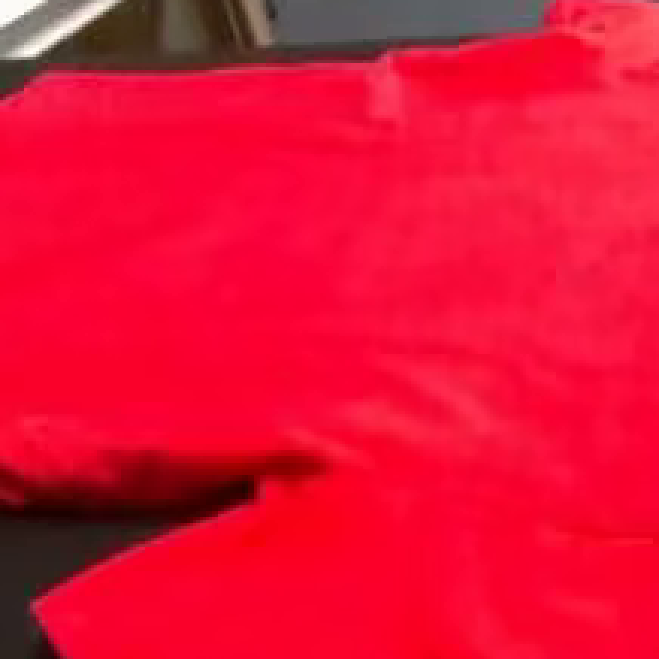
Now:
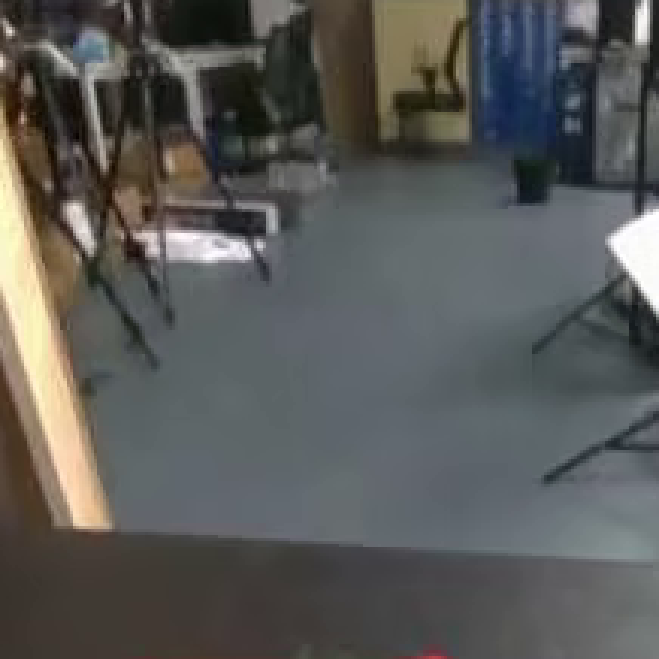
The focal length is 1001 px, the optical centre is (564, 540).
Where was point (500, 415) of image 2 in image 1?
hidden
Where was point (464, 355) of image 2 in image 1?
hidden
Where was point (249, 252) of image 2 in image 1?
out of view
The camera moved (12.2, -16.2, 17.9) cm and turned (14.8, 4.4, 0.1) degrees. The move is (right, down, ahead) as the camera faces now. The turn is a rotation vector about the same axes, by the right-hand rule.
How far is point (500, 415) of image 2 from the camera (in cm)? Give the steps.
Match in image 1: hidden, so can't triangulate
Depth by eye ≈ 281.9 cm
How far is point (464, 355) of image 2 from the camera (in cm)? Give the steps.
Match in image 1: hidden, so can't triangulate
Depth by eye ≈ 326.0 cm
